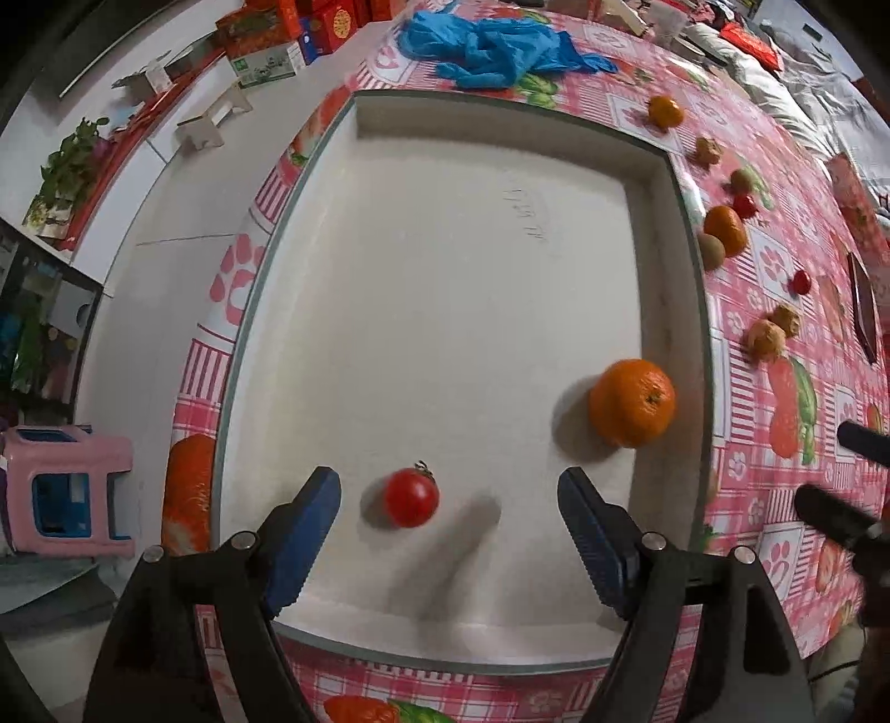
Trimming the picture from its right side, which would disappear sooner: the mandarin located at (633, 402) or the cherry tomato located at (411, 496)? the mandarin
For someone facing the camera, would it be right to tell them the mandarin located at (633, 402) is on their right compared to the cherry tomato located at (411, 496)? no
